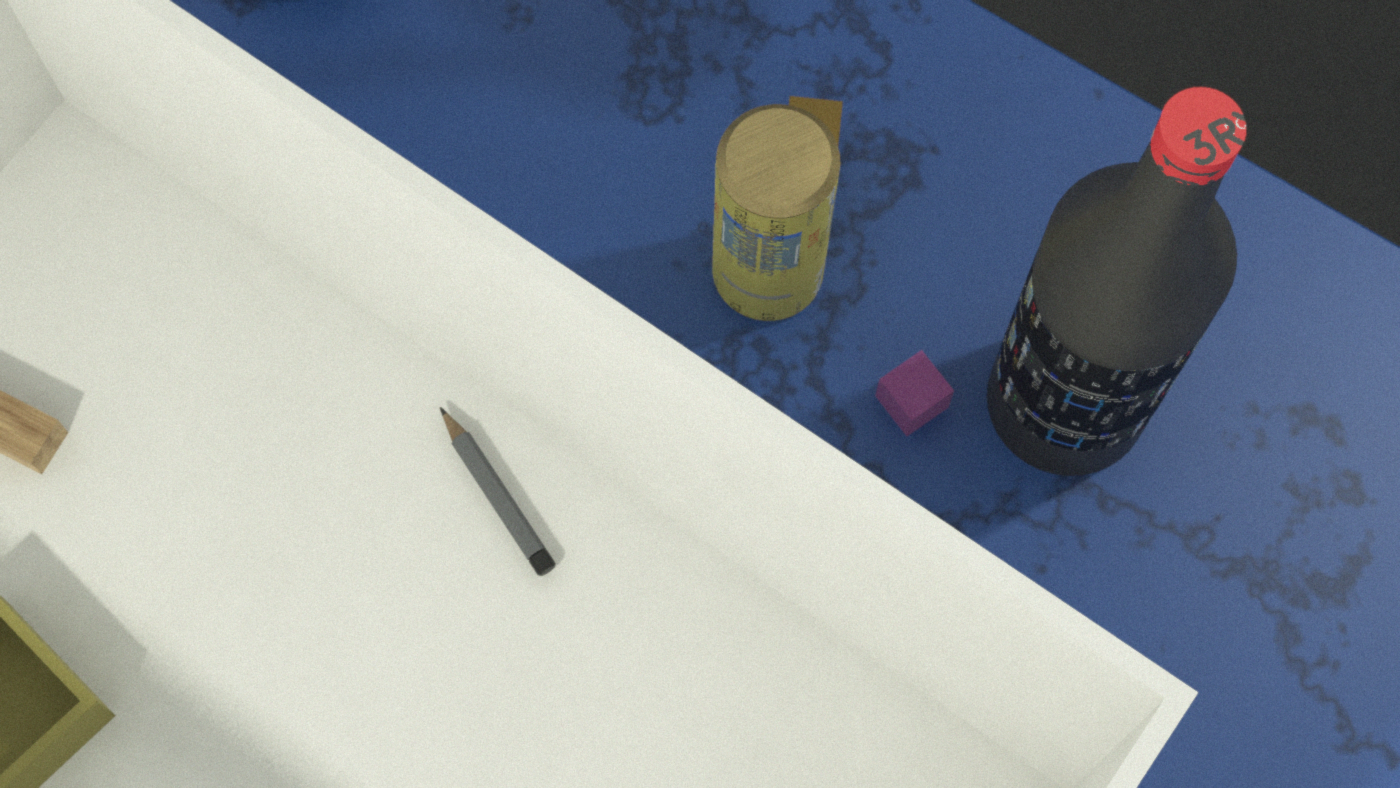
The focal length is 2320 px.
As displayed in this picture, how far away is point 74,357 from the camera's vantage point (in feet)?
3.586

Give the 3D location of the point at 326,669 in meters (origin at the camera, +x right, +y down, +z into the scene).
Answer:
(-0.169, 0.124, 1.047)

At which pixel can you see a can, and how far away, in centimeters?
(773, 210), 97.9 centimeters

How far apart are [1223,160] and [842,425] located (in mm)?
321

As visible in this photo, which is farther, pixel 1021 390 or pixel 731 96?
pixel 731 96

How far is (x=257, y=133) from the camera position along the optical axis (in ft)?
3.150

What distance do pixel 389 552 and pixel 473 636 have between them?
56 millimetres

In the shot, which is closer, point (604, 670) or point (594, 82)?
point (604, 670)

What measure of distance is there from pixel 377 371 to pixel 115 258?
140 mm

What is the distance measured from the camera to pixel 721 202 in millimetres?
1003

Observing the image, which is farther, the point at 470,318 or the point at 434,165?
the point at 434,165

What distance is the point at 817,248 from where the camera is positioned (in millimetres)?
1036

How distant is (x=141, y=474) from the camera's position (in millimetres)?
1075

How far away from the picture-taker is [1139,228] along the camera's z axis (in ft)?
2.837

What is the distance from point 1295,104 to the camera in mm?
1426

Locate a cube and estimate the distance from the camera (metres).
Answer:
(914, 393), 1.067 metres

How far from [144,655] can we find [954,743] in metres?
0.367

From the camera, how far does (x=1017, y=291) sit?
1.110 meters

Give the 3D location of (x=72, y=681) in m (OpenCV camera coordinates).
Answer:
(-0.273, 0.125, 1.009)
